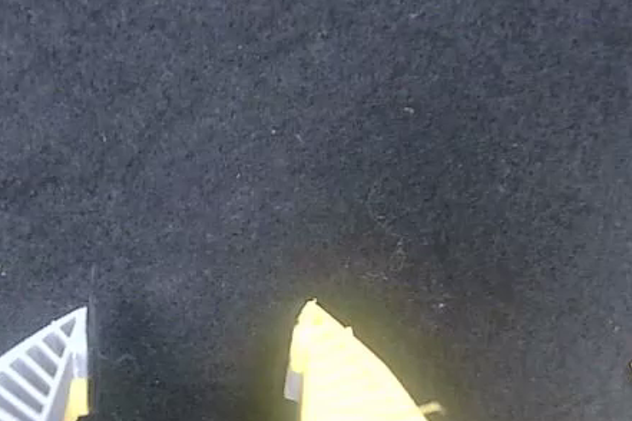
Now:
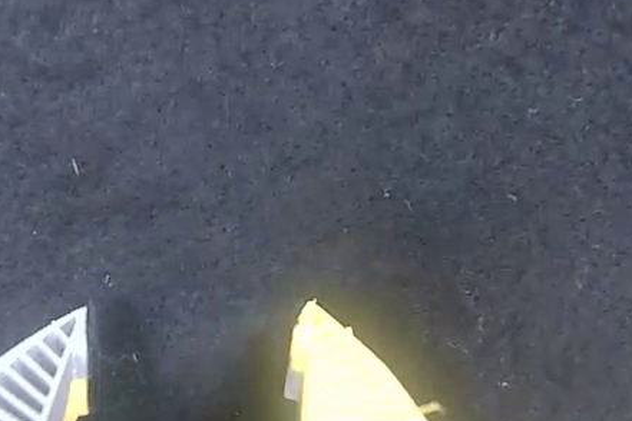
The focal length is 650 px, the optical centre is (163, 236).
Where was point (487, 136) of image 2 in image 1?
[371, 52]
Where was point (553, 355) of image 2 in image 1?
[488, 267]
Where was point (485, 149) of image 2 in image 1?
[371, 66]
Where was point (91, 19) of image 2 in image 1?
out of view
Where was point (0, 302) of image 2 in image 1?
out of view
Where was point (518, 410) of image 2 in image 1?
[460, 330]
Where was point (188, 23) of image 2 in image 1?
out of view
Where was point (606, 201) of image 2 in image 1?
[516, 96]
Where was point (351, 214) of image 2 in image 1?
[241, 158]
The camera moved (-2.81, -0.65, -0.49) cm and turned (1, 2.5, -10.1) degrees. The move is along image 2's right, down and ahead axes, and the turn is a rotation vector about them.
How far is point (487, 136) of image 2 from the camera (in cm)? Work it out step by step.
Same point in image 1: (371, 52)
Lens distortion: small
Corrected for the turn = (371, 52) rotated by (-1, -2.5, 10.1) degrees = (367, 103)
Disparity in x = 367 - 487 = -120 px
Pixels from centre = 367 - 163 = 204 px
Depth = (focal length · move right - pixels from centre · move ahead) / disparity = (650 · (-2.81) - 204 · (-0.49)) / (-120) = (-1826.5 - (-99.96)) / (-120) = -1726.54 / (-120) = 14.4 cm
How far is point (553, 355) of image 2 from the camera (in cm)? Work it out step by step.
Same point in image 1: (488, 267)
Lens distortion: small
Corrected for the turn = (488, 267) rotated by (-1, -2.5, 10.1) degrees = (443, 331)
Disparity in x = 443 - 553 = -110 px
Pixels from centre = 443 - 163 = 280 px
Depth = (focal length · move right - pixels from centre · move ahead) / disparity = (650 · (-2.81) - 280 · (-0.49)) / (-110) = (-1826.5 - (-137.2)) / (-110) = -1689.3 / (-110) = 15.4 cm
